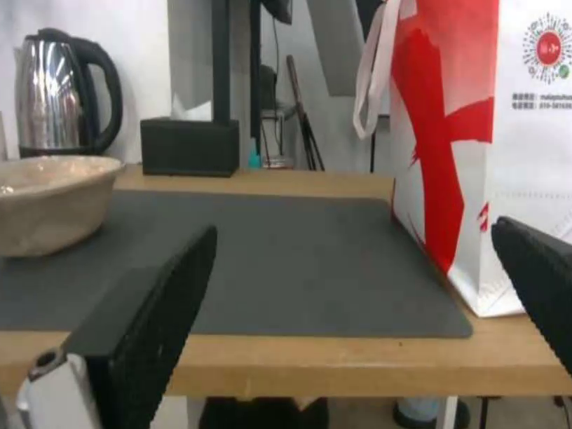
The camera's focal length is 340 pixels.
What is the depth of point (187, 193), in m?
0.675
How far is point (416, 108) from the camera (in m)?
0.369
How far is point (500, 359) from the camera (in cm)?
27.5
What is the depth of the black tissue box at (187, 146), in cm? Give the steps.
True size ≈ 21.4 cm
Edges: (141, 145), (238, 149)
Size in the image = √((238 − 141)² + (149 − 145)²) = 97 px
Depth = focal length × true size ÷ size in the image = 340 × 21.4 ÷ 97 = 75.0 cm
